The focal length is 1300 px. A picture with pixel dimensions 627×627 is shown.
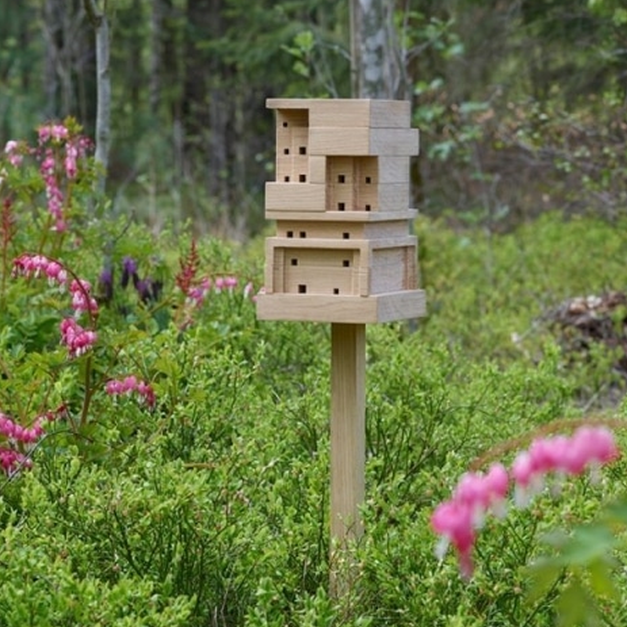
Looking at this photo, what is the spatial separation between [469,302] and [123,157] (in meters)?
12.3

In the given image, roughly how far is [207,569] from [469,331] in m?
4.38

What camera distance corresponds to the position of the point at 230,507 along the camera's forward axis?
3.58 m

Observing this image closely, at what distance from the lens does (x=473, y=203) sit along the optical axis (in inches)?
597

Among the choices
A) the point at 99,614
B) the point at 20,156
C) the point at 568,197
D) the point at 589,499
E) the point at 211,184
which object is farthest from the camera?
the point at 211,184

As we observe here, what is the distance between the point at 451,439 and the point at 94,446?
3.77 ft

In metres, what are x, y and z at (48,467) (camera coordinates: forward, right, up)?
(3.77, -0.77, -0.45)

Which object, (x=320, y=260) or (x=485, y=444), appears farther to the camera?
(x=485, y=444)

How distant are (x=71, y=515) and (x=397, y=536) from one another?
2.82 ft

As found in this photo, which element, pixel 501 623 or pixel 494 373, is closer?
pixel 501 623

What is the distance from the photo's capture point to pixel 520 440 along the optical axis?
2215mm

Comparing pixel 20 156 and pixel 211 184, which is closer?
pixel 20 156

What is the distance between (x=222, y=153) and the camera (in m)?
17.0

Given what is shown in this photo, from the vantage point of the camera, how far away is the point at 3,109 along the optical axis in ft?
49.0

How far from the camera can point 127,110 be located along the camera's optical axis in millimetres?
21100

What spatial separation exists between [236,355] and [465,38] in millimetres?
11472

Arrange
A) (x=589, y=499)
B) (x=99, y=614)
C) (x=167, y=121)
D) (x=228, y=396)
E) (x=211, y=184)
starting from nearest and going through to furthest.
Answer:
(x=99, y=614) → (x=589, y=499) → (x=228, y=396) → (x=211, y=184) → (x=167, y=121)

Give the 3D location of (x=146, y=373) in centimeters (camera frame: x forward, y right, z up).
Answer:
(432, -55, -20)

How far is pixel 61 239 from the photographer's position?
5348 mm

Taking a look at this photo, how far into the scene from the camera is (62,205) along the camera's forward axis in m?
5.50

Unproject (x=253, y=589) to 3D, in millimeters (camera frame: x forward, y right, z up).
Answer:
(3290, -150, -698)

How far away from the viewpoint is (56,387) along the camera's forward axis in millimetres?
3854

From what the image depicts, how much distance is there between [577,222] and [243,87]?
298 inches
